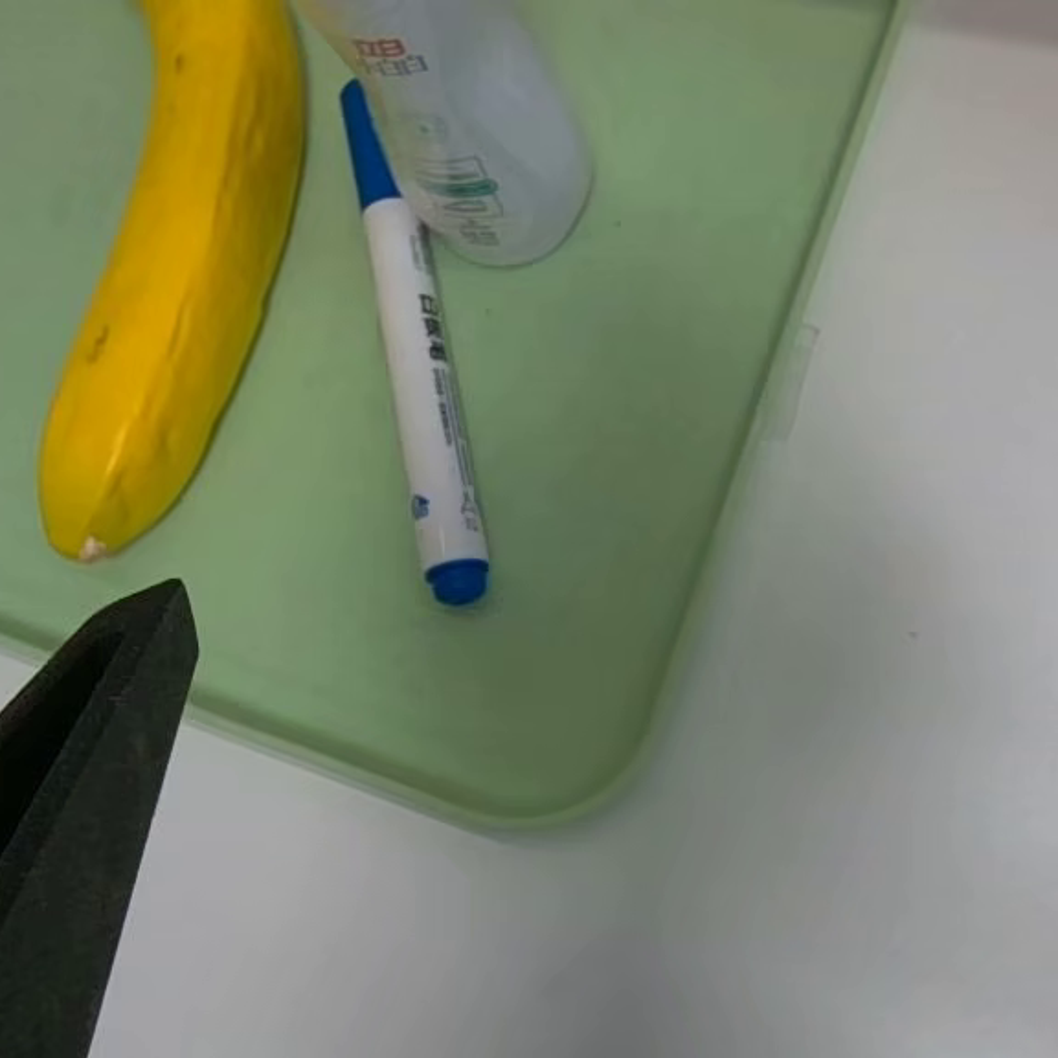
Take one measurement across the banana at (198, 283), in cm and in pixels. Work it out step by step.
Real size ≈ 3.9 cm
Endpoints: (106, 264), (264, 298)
Size in the image = √((264 - 106)² + (298 - 264)²) = 162 px
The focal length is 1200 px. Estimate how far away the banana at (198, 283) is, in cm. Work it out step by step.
Distance from the camera = focal length × real size / size in the image = 1200 × 3.9 / 162 = 28.9 cm
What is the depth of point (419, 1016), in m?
0.284
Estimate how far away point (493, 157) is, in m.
0.266
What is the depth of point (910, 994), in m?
0.260
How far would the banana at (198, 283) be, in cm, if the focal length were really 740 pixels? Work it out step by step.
Distance from the camera = focal length × real size / size in the image = 740 × 3.9 / 162 = 17.8 cm
